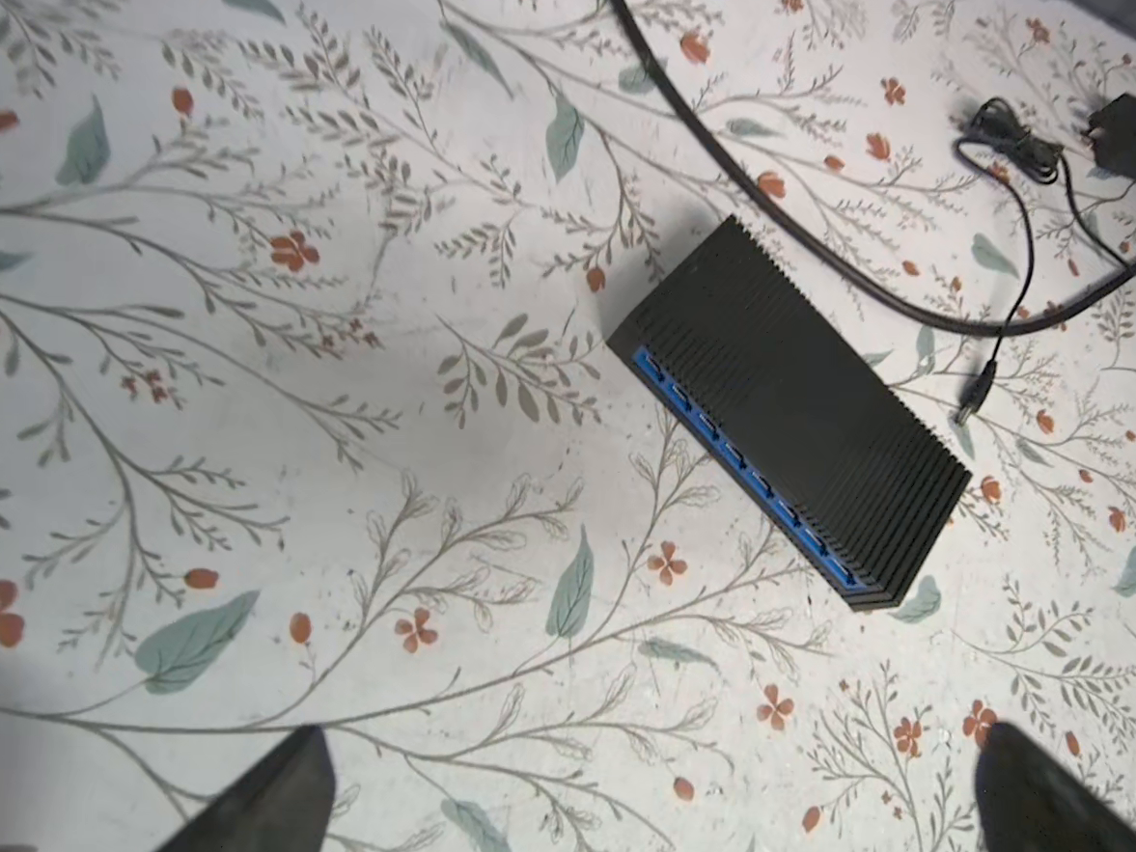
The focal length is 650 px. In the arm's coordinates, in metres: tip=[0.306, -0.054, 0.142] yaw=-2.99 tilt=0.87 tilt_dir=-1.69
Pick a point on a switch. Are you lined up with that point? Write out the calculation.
Switch: pixel (789, 415)
Going straight down, the gripper lands at: (519, 706)
Offset right in the picture ~ 0.091 m
Offset up in the picture ~ 0.093 m
Picture right, in the arm's axes = (cos(yaw), sin(yaw)) = (cos(-2.99), sin(-2.99)) = (-0.989, -0.151)
Picture up, in the arm's axes = (-sin(yaw), cos(yaw)) = (0.151, -0.989)
Move = offset right * picture right + offset up * picture up = 0.091 * (-0.989, -0.151) + 0.093 * (0.151, -0.989) = (-0.076, -0.106) m
Target = tip + move = (0.306, -0.054) + (-0.076, -0.106) = (0.230, -0.160) m
Length of the move = sqrt((-0.076)**2 + (-0.106)**2) = 0.130 m
Lined up (within 0.02 m)? 0.130 >= 0.02, so no
